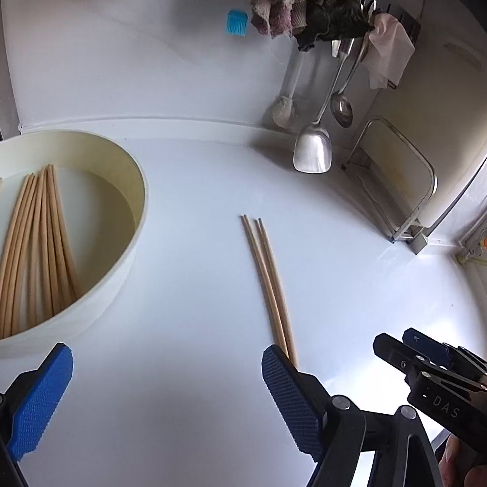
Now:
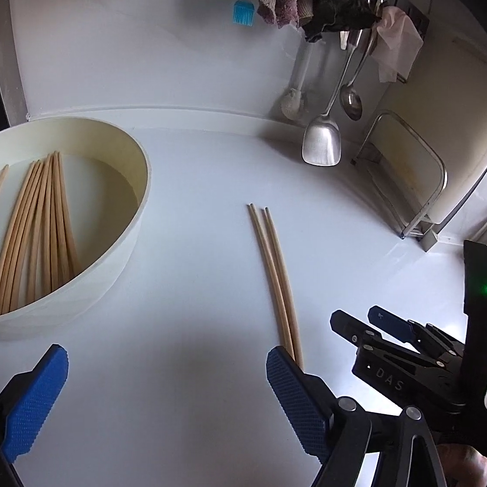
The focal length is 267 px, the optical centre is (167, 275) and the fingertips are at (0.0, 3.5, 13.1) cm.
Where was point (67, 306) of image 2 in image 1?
[69, 325]
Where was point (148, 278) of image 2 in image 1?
[147, 293]
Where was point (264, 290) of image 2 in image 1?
[259, 299]
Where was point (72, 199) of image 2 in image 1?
[68, 215]
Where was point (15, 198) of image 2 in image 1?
[11, 213]
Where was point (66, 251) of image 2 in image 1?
[65, 270]
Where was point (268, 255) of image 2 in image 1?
[262, 266]
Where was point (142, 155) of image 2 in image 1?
[138, 170]
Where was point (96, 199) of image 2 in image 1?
[92, 215]
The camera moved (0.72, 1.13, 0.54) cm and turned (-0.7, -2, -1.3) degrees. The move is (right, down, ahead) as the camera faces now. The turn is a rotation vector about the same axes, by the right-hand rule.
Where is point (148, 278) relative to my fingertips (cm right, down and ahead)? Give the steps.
Same point in image 1: (147, 293)
Lens distortion: small
Corrected for the turn = (147, 293) rotated by (0.7, 2, 1.3) degrees = (156, 289)
Parallax in y = 289 - 278 = 11 px
Pixels from centre = 289 - 275 = 14 px
Depth = (focal length * move down - pixels from centre * move ahead) / parallax = (267 * 1.13 - 14 * 0.54) / 11 = (301.71 - 7.56) / 11 = 294.15 / 11 = 26.7 cm
Right of the camera = (x - centre x) * depth / focal length = (148 - 167) * 26.7 / 267 = -1.9 cm
Down from the camera = (y - centre y) * depth / focal length = (278 - 275) * 26.7 / 267 = 0.3 cm
Offset = (right, down, depth) - fingertips = (-1.9, 0.3, 26.7) - (0.0, 3.5, 13.1) = (-1.9, -3.2, 13.6) cm
Between the fingers? no
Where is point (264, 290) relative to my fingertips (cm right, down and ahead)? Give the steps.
Same point in image 1: (259, 299)
Lens distortion: too large to triangulate
Estimated depth ≈ 26.5 cm
Right of the camera ≈ 10.1 cm
Down from the camera ≈ 1.5 cm
Offset = (right, down, depth) - fingertips = (10.1, 1.5, 26.5) - (0.0, 3.5, 13.1) = (10.1, -2.0, 13.4) cm
Between the fingers? no
